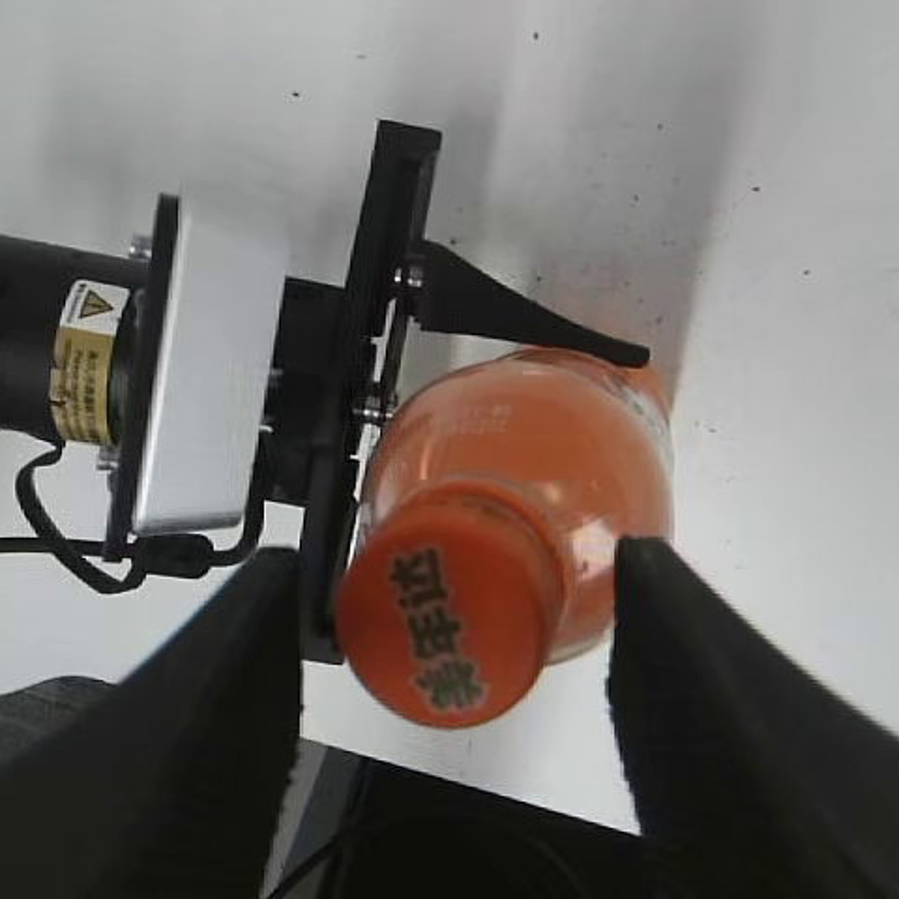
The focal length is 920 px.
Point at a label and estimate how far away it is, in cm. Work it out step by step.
Position in the image: (94, 308)
Edge pixels: (78, 440), (95, 284)
Span in pixels = √((95 − 78)² + (440 − 284)²) = 157 px
Real span ≈ 4.3 cm
Distance = focal length × real span ÷ span in pixels = 920 × 4.3 ÷ 157 = 25.2 cm
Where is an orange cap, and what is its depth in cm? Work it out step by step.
Position in the image: (452, 590)
Edge pixels: (390, 705), (520, 504)
Span in pixels = √((520 − 390)² + (705 − 504)²) = 239 px
Real span ≈ 3.1 cm
Distance = focal length × real span ÷ span in pixels = 920 × 3.1 ÷ 239 = 11.9 cm
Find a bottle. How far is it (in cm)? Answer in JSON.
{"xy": [510, 476], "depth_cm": 13.6}
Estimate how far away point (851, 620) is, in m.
0.335
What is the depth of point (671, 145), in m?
0.331
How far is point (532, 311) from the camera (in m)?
0.255
